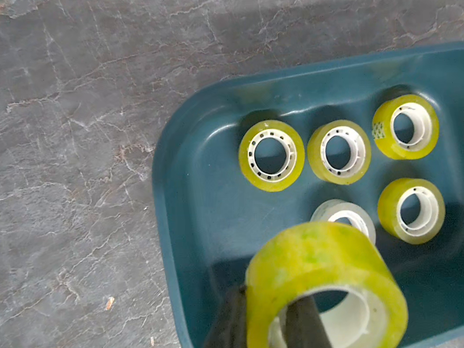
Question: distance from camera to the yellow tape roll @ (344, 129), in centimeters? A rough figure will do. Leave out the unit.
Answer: 23

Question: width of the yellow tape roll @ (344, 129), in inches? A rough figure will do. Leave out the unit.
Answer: 2

